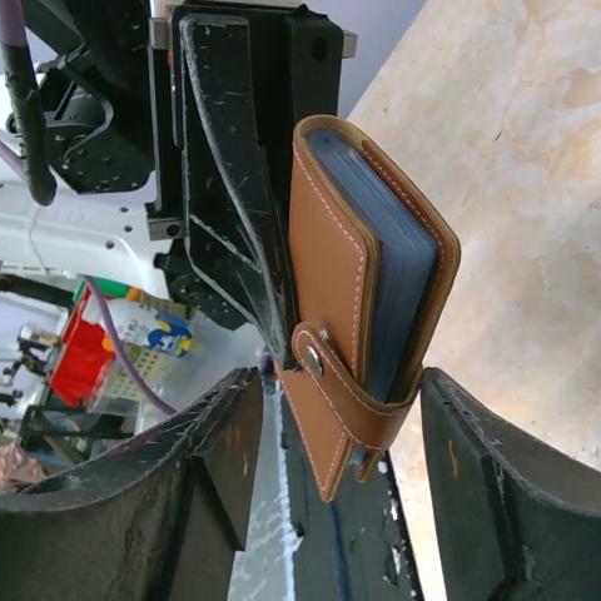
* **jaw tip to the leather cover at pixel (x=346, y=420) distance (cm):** 1.4
